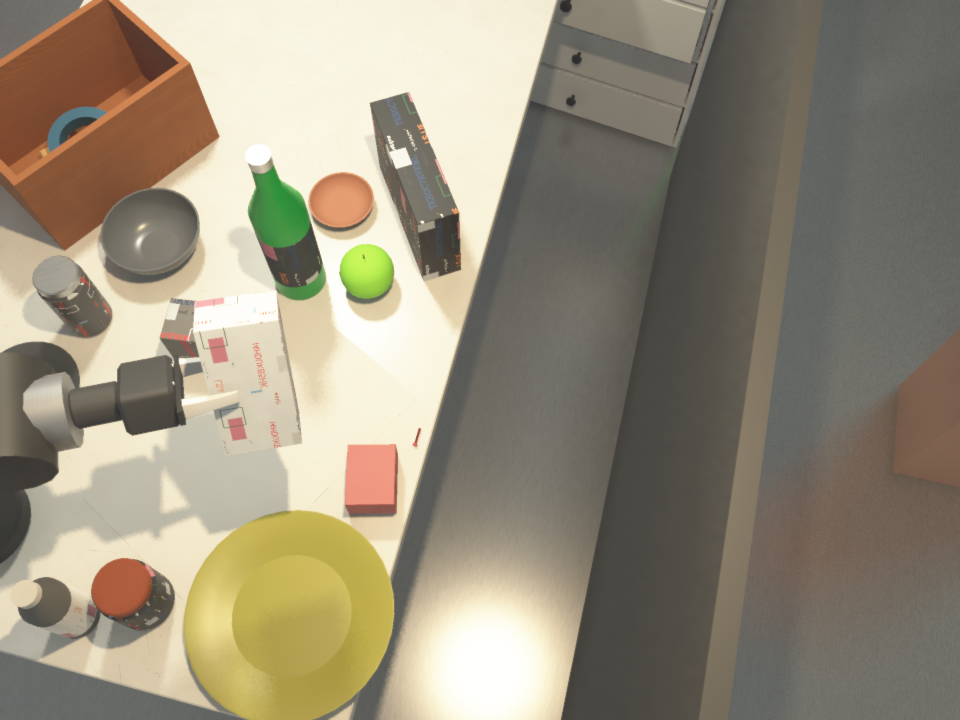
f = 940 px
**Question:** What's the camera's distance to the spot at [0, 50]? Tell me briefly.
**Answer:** Seen from the camera, the spot at [0, 50] lies at a depth of 2.8m.

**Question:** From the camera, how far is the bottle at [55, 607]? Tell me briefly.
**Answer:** The bottle at [55, 607] lies at roughly 1.1m from the camera.

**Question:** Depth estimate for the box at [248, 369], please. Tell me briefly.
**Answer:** Looking through the camera, the box at [248, 369] is about 1.0m away.

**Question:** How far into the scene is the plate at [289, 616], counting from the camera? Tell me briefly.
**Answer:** The z-distance from the camera to the plate at [289, 616] is 1.2m.

